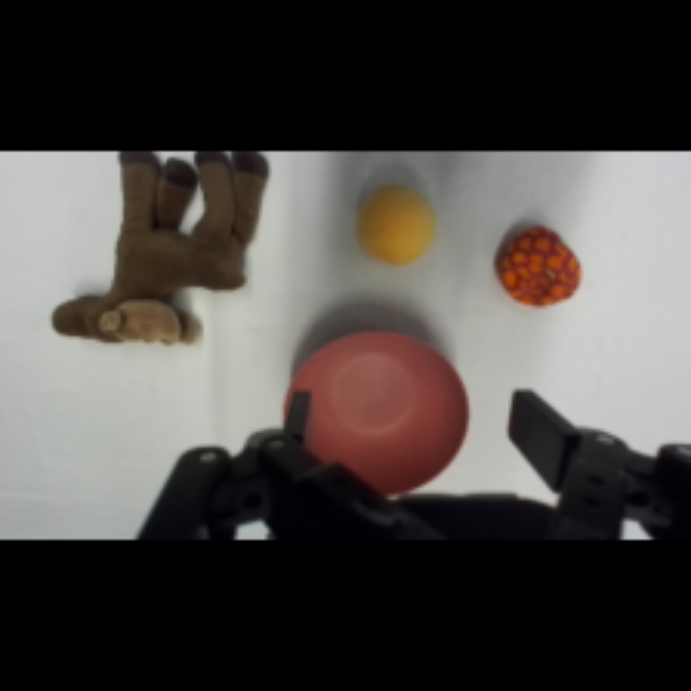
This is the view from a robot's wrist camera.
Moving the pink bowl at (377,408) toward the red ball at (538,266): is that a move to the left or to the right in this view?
Right

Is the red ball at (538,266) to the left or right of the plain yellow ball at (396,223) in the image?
Right

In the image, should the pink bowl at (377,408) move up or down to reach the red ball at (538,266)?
Up

